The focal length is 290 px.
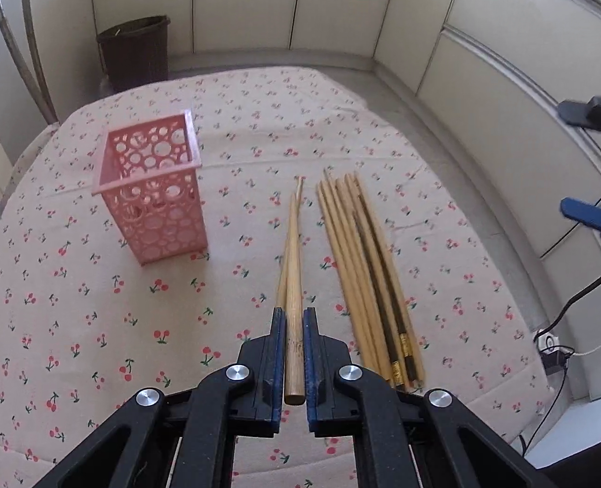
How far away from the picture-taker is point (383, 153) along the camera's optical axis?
0.357m

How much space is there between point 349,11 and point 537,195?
3.278 ft

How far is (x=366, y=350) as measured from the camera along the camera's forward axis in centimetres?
20.5

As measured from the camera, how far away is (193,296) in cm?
21.4

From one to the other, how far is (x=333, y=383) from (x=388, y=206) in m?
0.255

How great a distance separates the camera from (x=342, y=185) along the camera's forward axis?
0.304m

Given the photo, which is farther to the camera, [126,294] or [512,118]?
[512,118]

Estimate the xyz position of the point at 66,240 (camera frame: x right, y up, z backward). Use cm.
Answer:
(-23.4, 0.5, -21.9)

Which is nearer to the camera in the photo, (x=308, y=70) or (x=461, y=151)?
(x=308, y=70)

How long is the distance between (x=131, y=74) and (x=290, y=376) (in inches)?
38.66

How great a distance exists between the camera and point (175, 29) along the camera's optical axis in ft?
2.610

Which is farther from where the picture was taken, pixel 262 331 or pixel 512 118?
pixel 512 118

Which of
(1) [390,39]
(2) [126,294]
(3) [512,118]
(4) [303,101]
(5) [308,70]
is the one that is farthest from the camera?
(1) [390,39]

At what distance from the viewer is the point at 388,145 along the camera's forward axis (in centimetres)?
37.1

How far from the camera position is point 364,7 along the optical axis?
886 mm

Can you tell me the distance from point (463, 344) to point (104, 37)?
1.175m

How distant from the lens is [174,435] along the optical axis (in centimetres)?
6.0

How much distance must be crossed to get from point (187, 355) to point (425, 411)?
0.569 feet

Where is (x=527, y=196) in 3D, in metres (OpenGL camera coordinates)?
(0.612, 0.130, -0.590)

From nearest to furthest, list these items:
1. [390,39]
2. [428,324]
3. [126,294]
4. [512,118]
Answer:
[126,294] < [428,324] < [512,118] < [390,39]

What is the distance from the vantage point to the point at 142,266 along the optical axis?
0.717 feet

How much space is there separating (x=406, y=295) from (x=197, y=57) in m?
1.178

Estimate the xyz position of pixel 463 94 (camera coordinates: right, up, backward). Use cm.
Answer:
(52.0, 47.5, -71.8)
